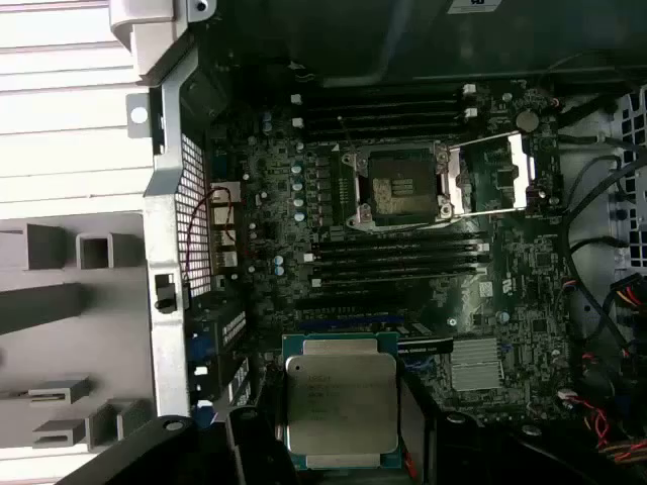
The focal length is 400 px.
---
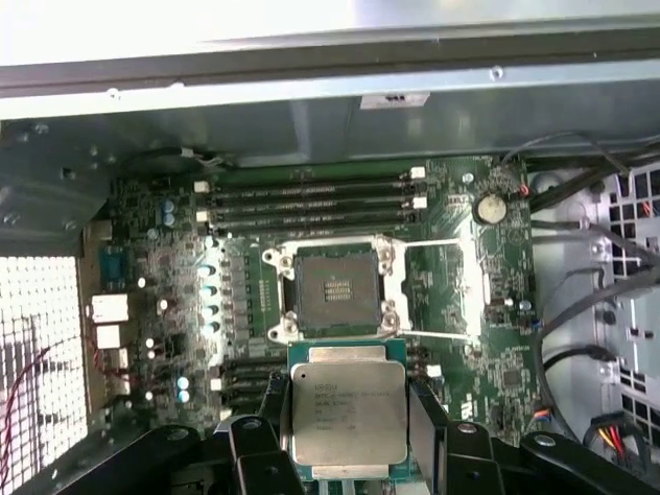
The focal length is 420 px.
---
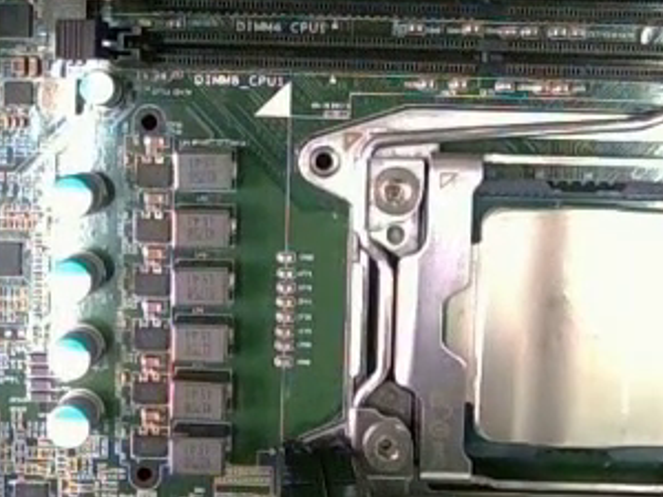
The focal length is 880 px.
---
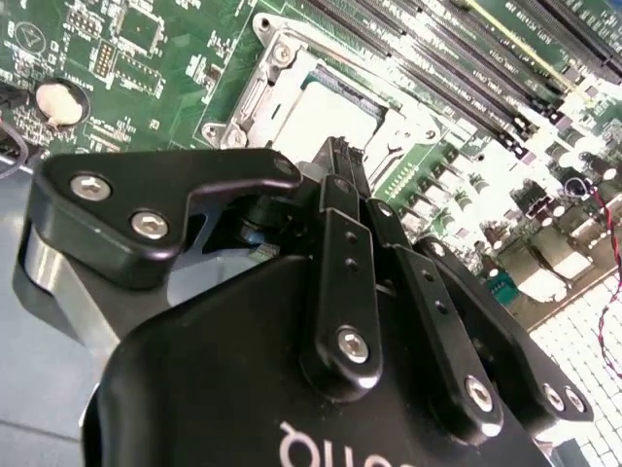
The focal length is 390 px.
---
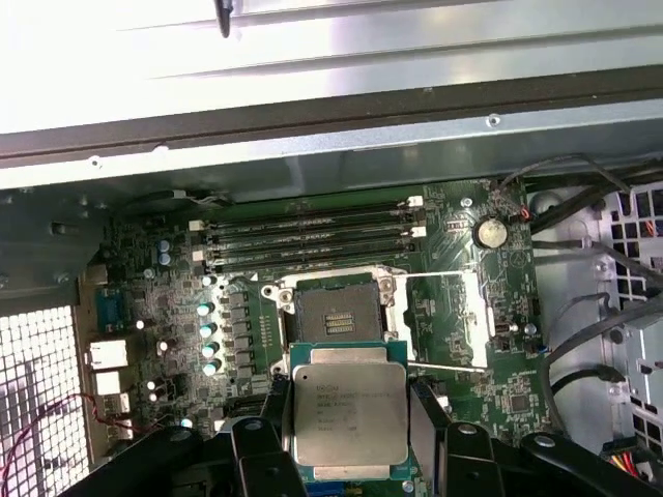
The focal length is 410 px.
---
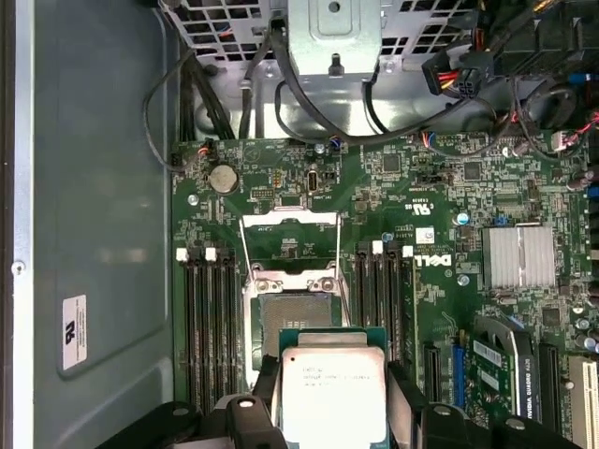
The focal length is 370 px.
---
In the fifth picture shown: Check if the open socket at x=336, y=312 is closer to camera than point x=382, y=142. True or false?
False.
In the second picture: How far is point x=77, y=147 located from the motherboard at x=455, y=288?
~10.0 in.
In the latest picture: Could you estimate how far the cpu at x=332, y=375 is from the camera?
~5.9 in.
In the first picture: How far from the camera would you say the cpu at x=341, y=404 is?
~6.0 in.
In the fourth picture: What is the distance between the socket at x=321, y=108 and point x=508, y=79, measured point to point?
~3.5 in.
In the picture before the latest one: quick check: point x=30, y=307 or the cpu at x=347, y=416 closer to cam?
The cpu at x=347, y=416.
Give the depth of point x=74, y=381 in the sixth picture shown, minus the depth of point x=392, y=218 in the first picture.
-7.5 in.
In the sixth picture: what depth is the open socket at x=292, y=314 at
~10.6 in.
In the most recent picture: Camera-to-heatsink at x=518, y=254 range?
~10.1 in.
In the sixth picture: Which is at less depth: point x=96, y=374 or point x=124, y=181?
Point x=96, y=374.
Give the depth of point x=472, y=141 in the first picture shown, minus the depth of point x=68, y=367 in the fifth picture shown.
3.3 in.
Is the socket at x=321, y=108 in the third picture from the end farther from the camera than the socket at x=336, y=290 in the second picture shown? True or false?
False.
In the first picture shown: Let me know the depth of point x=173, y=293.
~8.0 in.
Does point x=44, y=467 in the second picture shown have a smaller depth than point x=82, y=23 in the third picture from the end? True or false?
False.
